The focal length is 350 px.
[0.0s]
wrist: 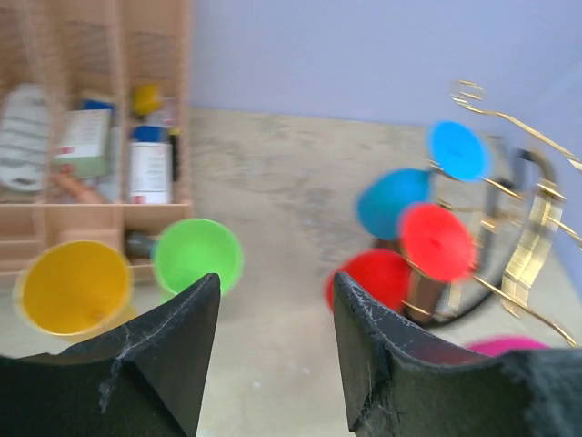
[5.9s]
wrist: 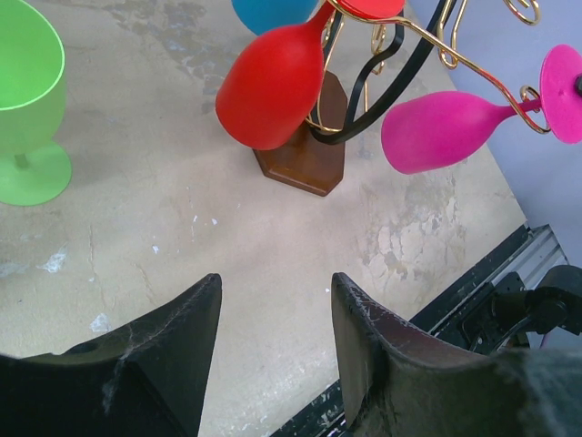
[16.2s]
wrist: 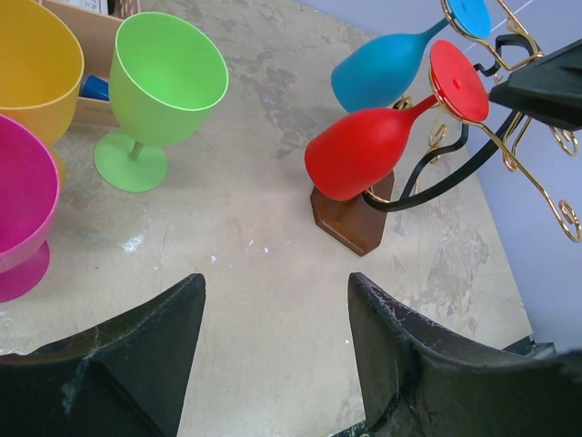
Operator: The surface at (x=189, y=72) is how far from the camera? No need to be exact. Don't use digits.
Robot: twelve inches
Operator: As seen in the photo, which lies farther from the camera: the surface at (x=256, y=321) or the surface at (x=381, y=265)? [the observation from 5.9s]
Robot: the surface at (x=381, y=265)
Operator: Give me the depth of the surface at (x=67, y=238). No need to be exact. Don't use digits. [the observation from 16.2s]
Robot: thirteen inches
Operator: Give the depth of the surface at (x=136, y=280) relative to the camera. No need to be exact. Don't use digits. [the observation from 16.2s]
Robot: fourteen inches
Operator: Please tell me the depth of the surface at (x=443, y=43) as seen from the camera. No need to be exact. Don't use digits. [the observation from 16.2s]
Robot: eleven inches
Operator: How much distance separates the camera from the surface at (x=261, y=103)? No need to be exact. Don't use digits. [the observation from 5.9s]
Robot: eleven inches
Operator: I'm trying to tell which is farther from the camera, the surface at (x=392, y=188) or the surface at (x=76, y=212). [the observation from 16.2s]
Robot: the surface at (x=392, y=188)
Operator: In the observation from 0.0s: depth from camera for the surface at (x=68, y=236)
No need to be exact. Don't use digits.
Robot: seventeen inches
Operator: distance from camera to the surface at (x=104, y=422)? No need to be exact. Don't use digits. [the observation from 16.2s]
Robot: three inches
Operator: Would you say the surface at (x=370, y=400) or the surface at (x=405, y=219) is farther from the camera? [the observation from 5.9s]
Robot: the surface at (x=405, y=219)
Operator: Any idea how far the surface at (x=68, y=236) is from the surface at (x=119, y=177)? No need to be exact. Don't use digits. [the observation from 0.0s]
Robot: four inches
